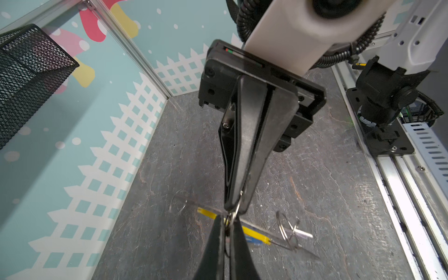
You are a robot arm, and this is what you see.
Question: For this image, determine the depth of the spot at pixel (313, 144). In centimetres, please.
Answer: roughly 41.1 centimetres

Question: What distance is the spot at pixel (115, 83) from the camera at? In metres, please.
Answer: roughly 0.592 metres

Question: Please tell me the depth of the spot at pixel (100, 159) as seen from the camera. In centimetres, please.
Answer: roughly 51.9 centimetres

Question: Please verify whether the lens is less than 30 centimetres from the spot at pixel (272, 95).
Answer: yes

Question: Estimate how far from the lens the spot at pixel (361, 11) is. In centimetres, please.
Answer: roughly 6.6 centimetres

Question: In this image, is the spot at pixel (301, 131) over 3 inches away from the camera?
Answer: yes

